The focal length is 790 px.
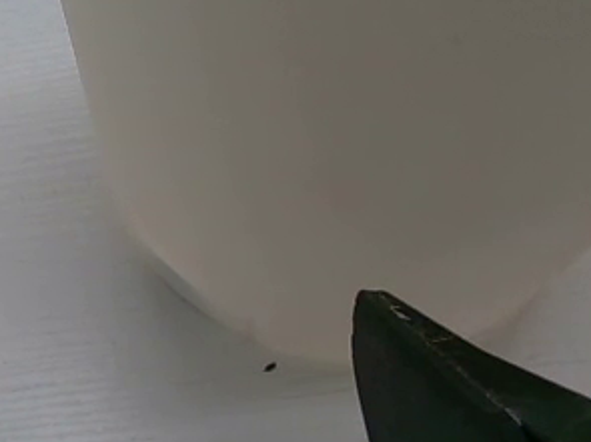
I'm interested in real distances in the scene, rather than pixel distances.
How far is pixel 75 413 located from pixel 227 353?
48 millimetres

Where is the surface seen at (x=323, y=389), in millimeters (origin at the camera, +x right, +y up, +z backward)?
(8, -49, -235)

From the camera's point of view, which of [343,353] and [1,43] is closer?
[343,353]

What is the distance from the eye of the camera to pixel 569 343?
0.25 m

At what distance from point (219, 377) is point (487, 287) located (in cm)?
7.9

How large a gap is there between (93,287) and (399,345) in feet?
0.47

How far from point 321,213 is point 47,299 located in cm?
11.1

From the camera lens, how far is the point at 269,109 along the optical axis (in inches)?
5.52

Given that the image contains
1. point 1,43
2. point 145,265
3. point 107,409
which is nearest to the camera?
point 107,409

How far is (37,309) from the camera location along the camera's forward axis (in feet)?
0.78

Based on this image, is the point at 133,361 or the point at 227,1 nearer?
the point at 227,1

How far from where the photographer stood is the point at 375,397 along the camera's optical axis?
13.7 cm

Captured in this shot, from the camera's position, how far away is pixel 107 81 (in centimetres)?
16.9

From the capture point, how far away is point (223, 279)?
0.696 feet

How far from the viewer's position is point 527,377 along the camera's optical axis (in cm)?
10.6

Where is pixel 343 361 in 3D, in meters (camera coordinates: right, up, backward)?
(0.014, -0.041, -0.239)

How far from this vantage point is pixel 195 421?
0.23m

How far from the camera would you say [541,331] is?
253 millimetres

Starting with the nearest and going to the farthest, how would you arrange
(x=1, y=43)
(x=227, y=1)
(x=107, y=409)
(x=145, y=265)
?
1. (x=227, y=1)
2. (x=107, y=409)
3. (x=145, y=265)
4. (x=1, y=43)

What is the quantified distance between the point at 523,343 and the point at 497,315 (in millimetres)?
11

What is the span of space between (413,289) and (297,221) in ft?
0.15

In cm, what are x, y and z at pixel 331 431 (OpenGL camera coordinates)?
(1.0, -6.0, -22.9)
